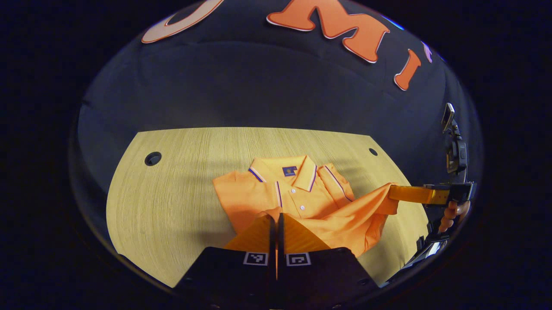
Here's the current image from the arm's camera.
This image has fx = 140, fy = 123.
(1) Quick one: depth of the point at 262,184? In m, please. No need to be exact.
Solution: About 0.29m.
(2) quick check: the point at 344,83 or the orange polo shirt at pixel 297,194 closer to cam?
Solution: The orange polo shirt at pixel 297,194 is the nearer one.
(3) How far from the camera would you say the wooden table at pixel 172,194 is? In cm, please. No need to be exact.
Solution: I'd say 23cm.
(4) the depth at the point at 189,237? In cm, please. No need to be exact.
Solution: About 18cm from the camera.
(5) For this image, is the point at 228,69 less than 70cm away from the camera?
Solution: Yes
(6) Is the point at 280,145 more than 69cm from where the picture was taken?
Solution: No
